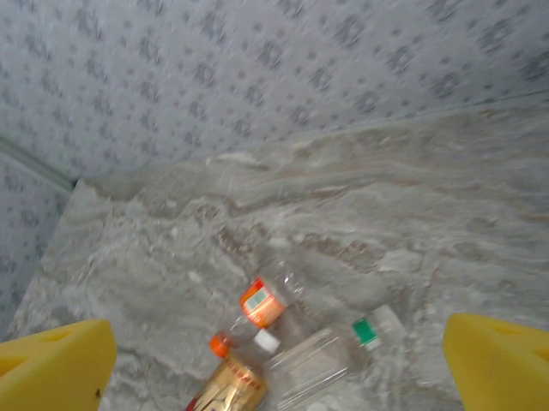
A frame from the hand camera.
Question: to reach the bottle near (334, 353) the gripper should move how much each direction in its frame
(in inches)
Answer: 2.9 inches right, 10.5 inches down and 8.8 inches forward to get there.

